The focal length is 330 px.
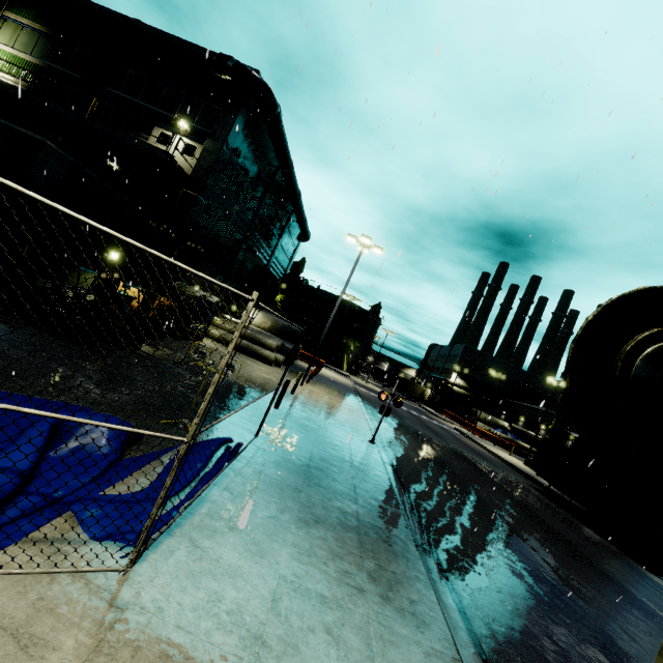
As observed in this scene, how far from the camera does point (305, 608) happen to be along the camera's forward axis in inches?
152

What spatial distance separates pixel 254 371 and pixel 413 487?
11.1 meters

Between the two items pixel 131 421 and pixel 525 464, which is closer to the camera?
pixel 131 421

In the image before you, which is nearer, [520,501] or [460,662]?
[460,662]

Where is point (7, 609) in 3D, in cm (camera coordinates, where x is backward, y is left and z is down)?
(-258, 252, 216)

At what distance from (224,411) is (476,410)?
55440mm

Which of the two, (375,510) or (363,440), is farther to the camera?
(363,440)

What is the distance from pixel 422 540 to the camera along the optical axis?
690 cm

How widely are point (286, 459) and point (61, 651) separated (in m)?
5.64

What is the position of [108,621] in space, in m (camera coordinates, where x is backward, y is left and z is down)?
(-2.81, 1.90, 2.46)

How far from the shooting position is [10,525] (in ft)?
11.1

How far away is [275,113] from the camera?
60.4ft

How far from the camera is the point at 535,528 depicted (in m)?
12.9

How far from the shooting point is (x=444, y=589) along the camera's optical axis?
5465 mm

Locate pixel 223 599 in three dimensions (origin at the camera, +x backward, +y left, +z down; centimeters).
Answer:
(-351, 114, 283)

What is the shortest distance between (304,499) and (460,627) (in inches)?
121

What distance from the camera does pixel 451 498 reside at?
39.0 feet

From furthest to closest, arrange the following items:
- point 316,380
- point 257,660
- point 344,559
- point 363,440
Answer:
point 316,380
point 363,440
point 344,559
point 257,660

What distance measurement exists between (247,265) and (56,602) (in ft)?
90.9

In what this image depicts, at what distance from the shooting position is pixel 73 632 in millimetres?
2623

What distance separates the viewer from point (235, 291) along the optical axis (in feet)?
11.0

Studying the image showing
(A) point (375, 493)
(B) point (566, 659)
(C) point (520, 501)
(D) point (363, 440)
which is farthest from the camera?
(C) point (520, 501)

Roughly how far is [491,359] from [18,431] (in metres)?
73.3
